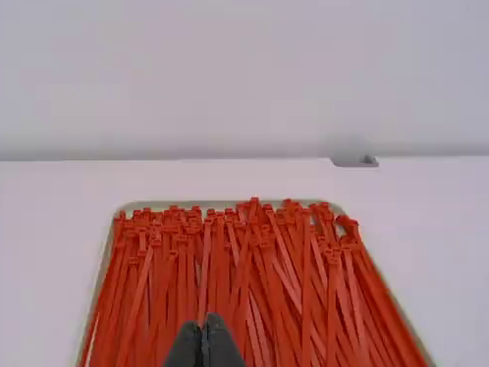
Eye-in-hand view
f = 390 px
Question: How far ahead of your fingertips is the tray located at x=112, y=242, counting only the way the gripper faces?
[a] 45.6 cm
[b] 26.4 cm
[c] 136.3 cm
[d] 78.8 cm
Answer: b

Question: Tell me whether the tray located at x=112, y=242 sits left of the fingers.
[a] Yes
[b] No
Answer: a

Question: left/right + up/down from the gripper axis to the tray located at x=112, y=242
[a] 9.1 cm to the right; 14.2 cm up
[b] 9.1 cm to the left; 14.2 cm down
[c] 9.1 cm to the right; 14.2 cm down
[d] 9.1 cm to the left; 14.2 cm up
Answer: b

